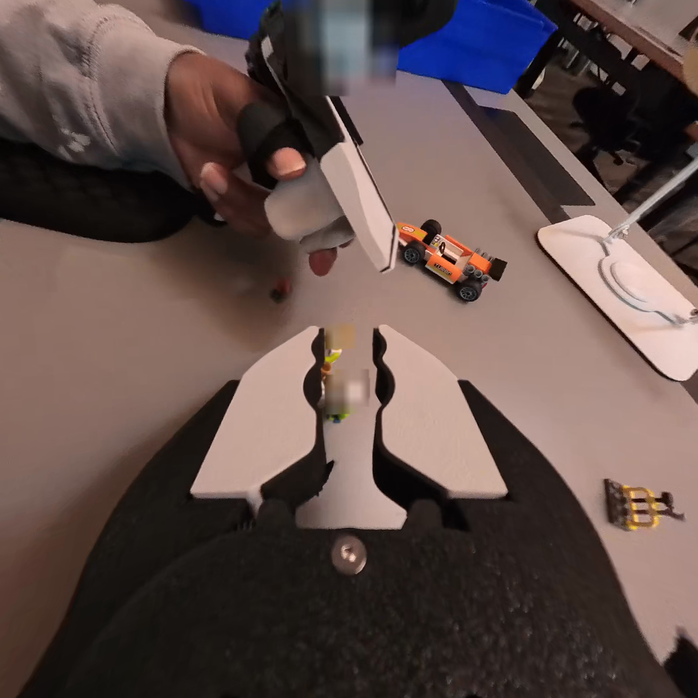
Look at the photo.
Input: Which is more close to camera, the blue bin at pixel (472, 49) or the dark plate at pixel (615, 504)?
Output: The dark plate.
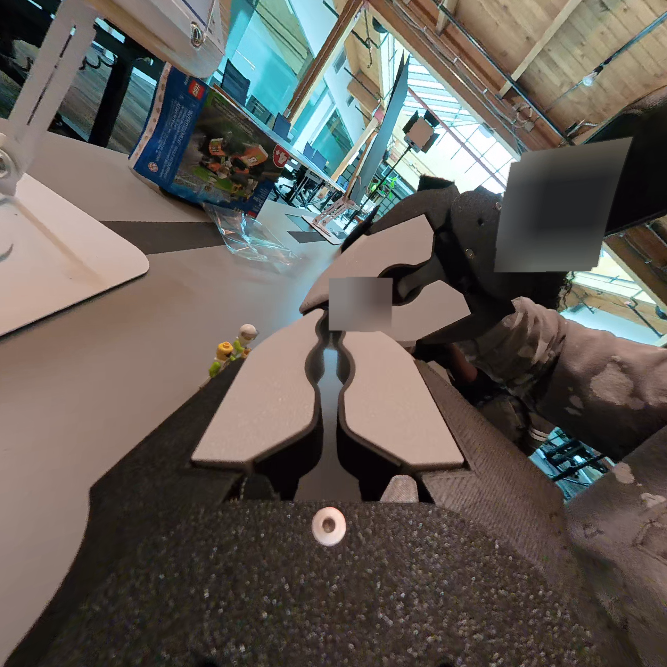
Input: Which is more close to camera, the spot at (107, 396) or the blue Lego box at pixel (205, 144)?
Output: The spot at (107, 396).
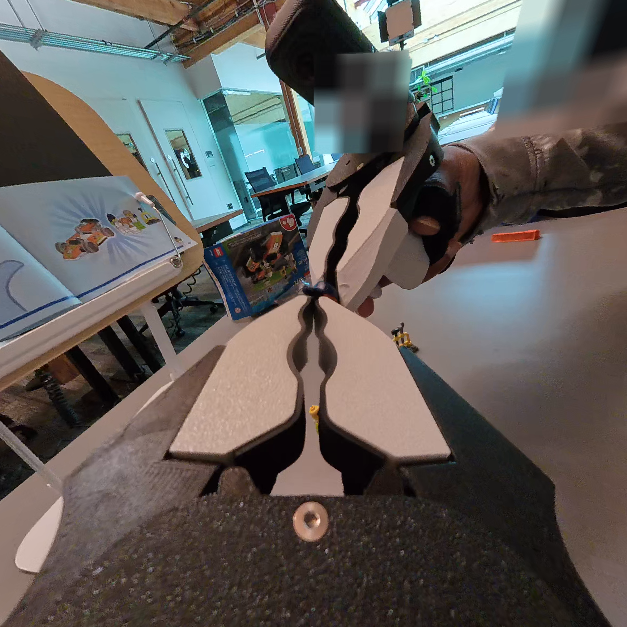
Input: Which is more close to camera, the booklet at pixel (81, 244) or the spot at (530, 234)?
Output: The booklet at pixel (81, 244).
